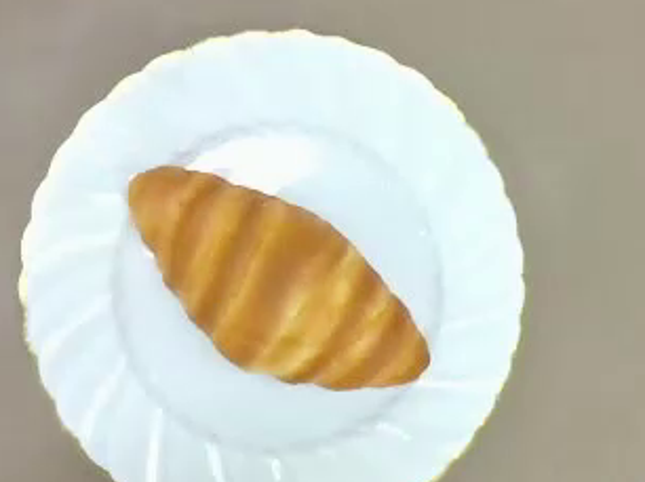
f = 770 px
A tally swapped the sizes of the two items. Which item, the white plate at pixel 310,118 or the croissant at pixel 262,274, did it record as the small one? -> the white plate
Is it a mistake to try to cover the white plate at pixel 310,118 with a cloth cut exactly to the outline of the croissant at pixel 262,274? -> yes
